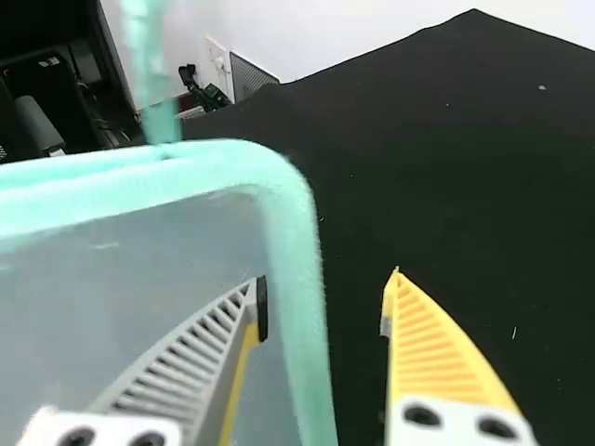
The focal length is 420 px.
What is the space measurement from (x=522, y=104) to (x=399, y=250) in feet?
0.87

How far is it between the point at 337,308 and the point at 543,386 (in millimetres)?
135

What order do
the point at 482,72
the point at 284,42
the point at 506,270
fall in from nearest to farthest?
the point at 506,270 → the point at 482,72 → the point at 284,42

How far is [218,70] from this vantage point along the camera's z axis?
1557 millimetres

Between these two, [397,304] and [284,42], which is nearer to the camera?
[397,304]

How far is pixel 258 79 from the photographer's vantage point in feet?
4.53

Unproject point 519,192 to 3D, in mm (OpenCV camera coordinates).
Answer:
(207, -22, 379)

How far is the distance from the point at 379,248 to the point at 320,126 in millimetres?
180

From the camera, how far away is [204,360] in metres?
0.09

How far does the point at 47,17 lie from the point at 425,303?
164.8 cm

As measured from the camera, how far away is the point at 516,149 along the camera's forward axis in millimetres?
421

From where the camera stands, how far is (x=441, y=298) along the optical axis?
30.7 cm

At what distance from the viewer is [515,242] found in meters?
0.34

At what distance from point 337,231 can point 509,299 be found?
13.6cm

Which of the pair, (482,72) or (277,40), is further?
(277,40)

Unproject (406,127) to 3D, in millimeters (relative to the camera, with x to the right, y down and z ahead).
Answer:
(128, -96, 455)

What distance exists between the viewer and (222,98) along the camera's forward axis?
159.8 centimetres

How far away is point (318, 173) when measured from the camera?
411 millimetres

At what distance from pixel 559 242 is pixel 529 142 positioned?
5.22 inches

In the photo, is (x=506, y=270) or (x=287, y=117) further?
(x=287, y=117)

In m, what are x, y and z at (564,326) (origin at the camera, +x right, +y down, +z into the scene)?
(0.188, 0.074, 0.287)

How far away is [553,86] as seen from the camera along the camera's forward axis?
49.7 cm

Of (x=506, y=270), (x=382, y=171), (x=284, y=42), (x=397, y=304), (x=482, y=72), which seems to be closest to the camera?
(x=397, y=304)
